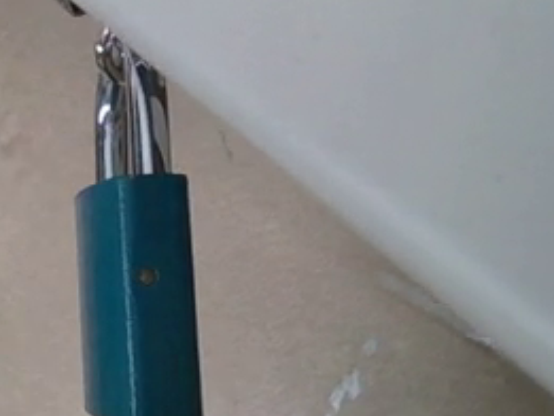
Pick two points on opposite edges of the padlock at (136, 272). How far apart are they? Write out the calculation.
Actual size ≈ 1.2 cm
Edges: (79, 276), (193, 270)
Size in the image = √((193 - 79)² + (276 - 270)²) = 114 px
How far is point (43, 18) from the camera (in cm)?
20.6
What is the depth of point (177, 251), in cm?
8.1
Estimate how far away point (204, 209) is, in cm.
16.3
